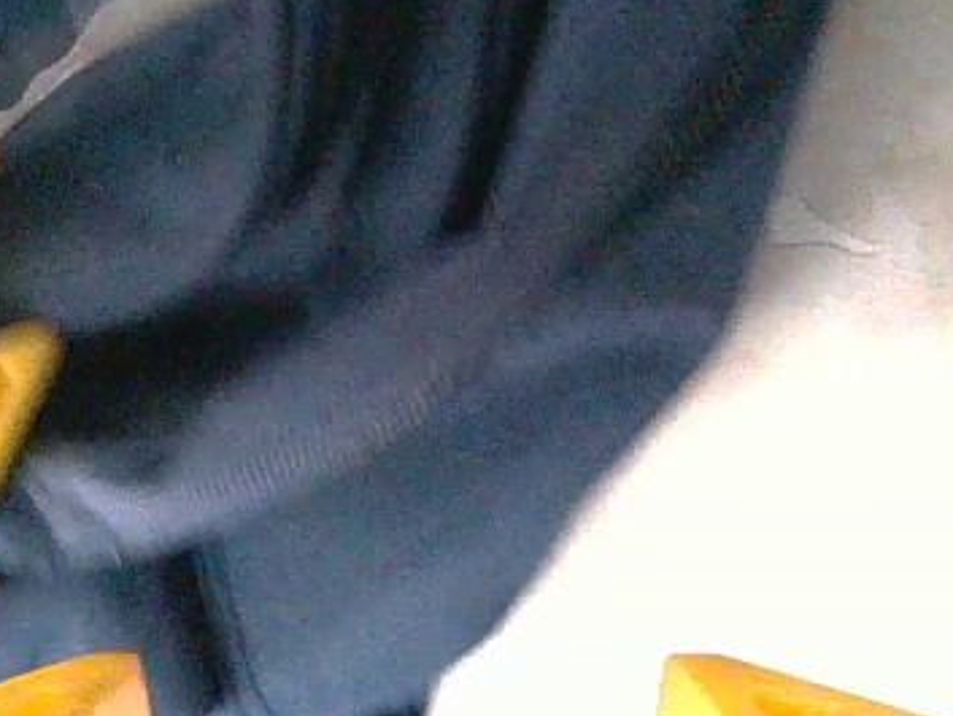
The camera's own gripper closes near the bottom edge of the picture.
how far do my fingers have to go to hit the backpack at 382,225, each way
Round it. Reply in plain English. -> The fingertips need to go 0 centimeters to the left, 2 centimeters up and 6 centimeters forward.
